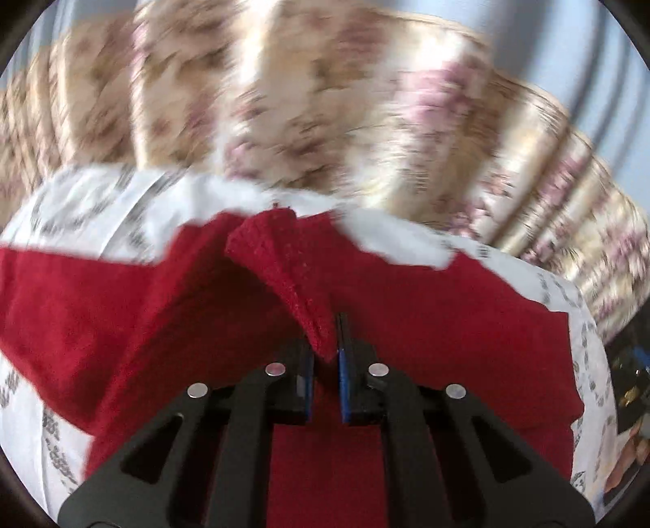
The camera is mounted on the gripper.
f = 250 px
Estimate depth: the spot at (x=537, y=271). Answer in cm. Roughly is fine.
about 30 centimetres
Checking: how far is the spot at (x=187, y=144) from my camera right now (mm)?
about 400 millimetres
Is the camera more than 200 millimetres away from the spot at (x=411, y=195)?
yep
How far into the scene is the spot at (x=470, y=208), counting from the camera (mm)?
about 395 millimetres
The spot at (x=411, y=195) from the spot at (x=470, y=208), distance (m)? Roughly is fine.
about 0.14 metres
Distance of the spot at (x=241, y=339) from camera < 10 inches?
yep
